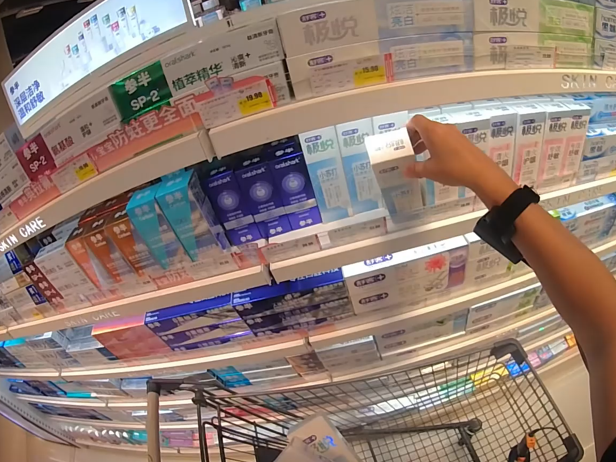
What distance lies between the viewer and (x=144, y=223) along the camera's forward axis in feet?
1.59

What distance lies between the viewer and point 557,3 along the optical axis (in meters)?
0.28

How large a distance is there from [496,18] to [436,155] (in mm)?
216

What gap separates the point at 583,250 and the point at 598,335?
0.08 metres

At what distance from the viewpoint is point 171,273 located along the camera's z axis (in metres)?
0.55

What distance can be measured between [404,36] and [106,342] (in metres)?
0.88

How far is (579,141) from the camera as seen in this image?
435 millimetres

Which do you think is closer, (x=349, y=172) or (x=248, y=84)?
(x=248, y=84)

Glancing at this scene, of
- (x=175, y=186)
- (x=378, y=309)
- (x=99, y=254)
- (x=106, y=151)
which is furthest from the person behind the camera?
(x=378, y=309)

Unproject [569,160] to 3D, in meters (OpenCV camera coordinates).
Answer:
(0.477, -0.139, 0.459)

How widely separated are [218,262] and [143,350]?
15.16 inches

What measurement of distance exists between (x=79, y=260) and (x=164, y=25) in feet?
1.75

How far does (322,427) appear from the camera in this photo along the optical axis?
364mm

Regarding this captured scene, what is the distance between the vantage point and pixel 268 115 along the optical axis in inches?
15.06

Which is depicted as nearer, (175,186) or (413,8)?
(413,8)

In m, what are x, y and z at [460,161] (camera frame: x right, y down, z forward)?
(0.156, -0.074, 0.311)

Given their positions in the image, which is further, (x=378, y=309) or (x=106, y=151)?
(x=378, y=309)

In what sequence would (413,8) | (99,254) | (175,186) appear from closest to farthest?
(413,8), (175,186), (99,254)

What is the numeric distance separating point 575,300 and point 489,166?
0.544 ft

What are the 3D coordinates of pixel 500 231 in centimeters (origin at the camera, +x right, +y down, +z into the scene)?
(19.6, -0.1, 29.7)

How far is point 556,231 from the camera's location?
0.24m

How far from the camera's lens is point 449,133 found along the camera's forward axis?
1.082ft

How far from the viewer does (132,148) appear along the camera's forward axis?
395mm
